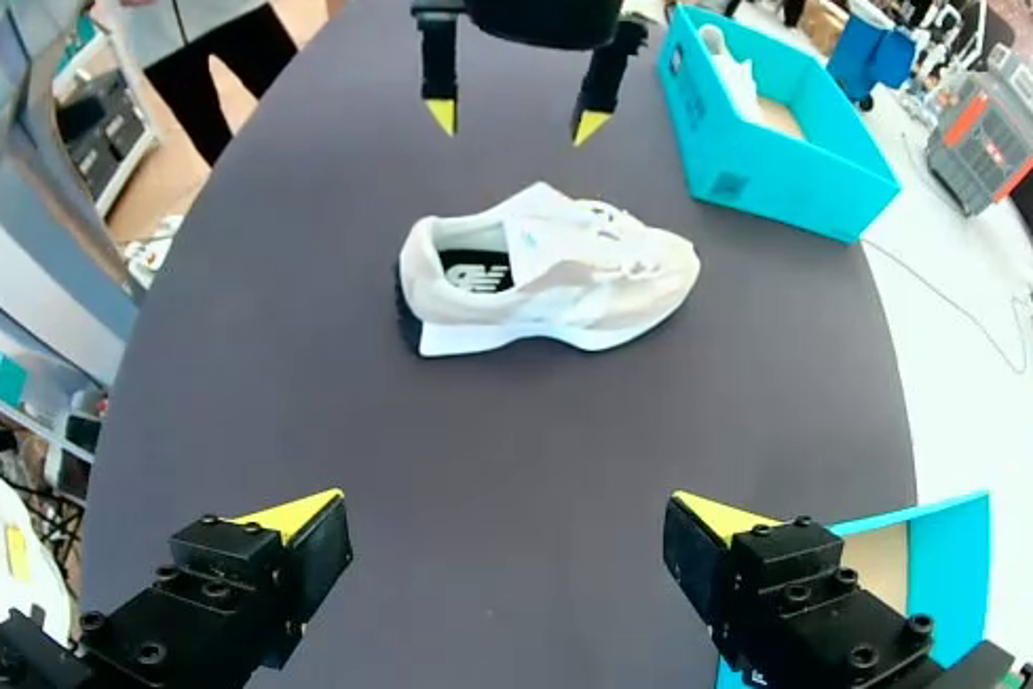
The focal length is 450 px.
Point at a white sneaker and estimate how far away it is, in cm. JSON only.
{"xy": [556, 267], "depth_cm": 31.7}
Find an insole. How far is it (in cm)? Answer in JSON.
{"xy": [472, 271], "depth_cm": 38.7}
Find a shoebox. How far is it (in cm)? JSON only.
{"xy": [805, 168], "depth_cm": 43.0}
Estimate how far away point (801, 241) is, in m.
0.518
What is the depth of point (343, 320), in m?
0.406
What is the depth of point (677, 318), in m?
0.441
